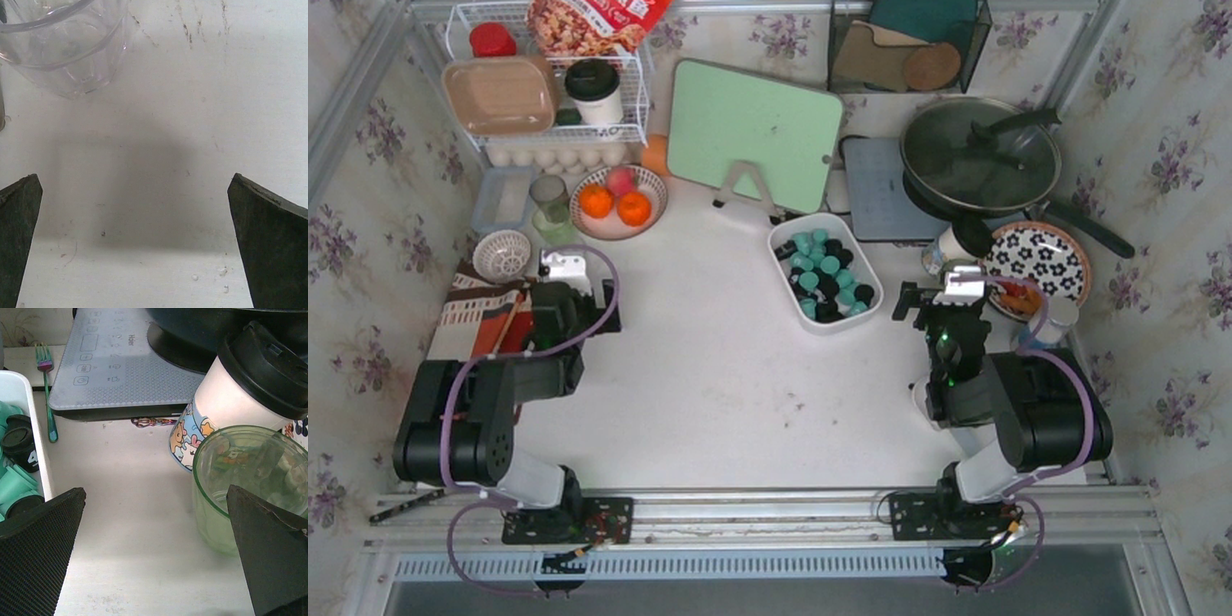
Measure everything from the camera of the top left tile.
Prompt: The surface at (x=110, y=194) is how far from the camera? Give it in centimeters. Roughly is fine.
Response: ~18 cm.

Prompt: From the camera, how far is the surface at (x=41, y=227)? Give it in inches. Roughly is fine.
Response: ~7 in.

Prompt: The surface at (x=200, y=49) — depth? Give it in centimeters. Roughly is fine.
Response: ~20 cm.

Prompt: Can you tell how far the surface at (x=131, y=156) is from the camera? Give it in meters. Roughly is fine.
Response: ~0.18 m.

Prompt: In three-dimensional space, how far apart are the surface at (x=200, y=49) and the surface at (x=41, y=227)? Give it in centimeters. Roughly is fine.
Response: ~14 cm.

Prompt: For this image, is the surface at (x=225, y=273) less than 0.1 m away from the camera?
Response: Nope.

